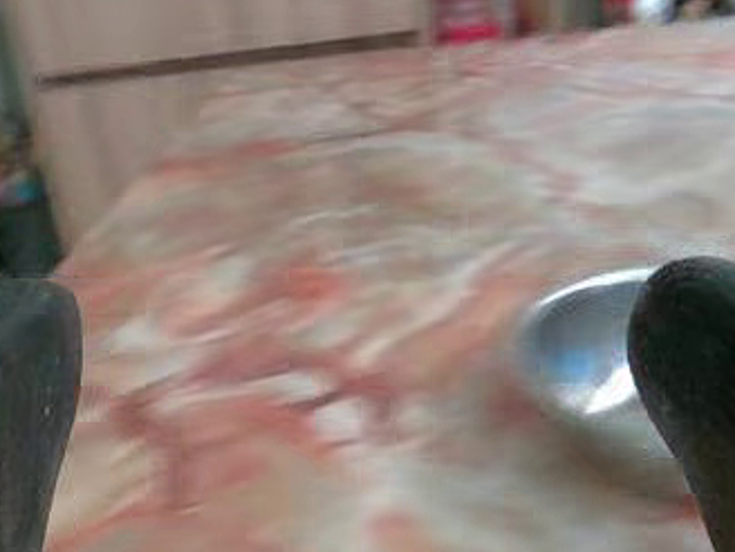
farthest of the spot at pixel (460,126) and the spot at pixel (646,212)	the spot at pixel (460,126)
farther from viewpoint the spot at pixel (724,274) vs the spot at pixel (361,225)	the spot at pixel (361,225)
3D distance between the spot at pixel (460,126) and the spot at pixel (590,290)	0.415 metres
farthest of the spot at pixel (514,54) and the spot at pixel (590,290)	the spot at pixel (514,54)
